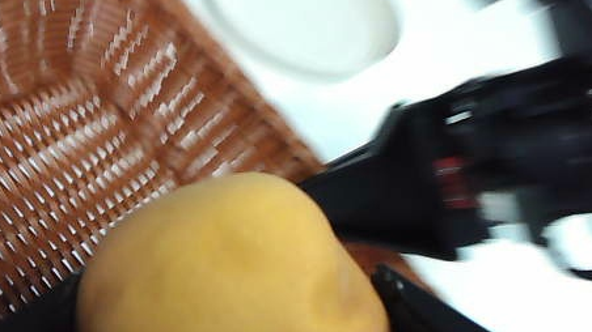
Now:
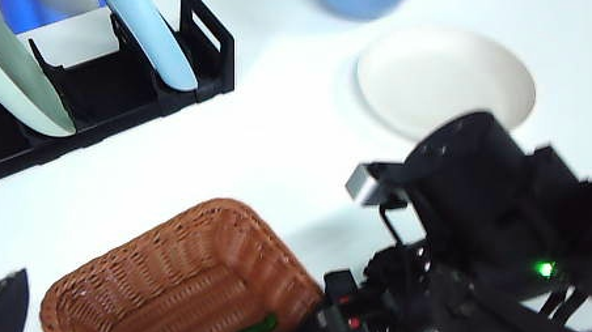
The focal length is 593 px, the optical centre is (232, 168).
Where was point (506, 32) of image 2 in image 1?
out of view
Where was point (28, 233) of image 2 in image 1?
out of view
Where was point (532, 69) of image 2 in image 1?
out of view
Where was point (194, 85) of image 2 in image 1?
out of view
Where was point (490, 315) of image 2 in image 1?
on the gripper
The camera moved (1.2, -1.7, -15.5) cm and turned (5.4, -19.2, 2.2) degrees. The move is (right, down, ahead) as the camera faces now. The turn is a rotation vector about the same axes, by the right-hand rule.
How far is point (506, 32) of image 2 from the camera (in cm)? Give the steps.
In image 1: out of view, so can't triangulate
Depth: about 78.7 cm
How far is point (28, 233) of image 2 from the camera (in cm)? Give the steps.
In image 1: out of view, so can't triangulate
Depth: about 58.7 cm
